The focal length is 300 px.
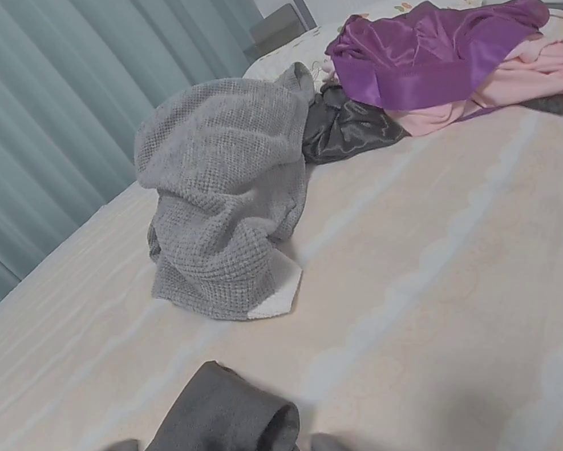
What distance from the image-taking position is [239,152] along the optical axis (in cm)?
21.4

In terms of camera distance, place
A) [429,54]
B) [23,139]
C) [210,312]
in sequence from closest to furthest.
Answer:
[210,312]
[429,54]
[23,139]

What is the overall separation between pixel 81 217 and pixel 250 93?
1.195 m

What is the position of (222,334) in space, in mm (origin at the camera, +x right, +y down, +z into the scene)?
(-34, 64, 164)

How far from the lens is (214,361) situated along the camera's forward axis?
0.147 meters

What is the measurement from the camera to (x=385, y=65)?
0.263 meters

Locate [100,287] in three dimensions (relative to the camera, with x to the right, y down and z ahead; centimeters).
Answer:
(-22.3, 7.0, 31.7)

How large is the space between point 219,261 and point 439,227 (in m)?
0.125

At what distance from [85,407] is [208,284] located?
0.136 metres

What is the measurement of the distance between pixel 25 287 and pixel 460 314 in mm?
980

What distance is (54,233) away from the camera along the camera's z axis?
1066 mm

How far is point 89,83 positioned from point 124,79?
14.7 centimetres

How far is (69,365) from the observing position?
0.205m

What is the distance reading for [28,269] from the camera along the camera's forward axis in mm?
1023

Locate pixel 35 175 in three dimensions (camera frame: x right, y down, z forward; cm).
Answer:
(-100.2, -26.4, 98.1)

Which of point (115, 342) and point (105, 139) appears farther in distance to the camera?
point (105, 139)

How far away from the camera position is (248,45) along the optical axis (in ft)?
4.607

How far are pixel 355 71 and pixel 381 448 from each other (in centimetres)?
30.8

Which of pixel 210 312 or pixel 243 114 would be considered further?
pixel 243 114

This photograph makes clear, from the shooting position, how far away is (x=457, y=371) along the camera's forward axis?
0.322 ft

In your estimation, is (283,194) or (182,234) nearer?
(182,234)

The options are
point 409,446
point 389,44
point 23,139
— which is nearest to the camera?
point 409,446

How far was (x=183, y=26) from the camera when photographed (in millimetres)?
1211
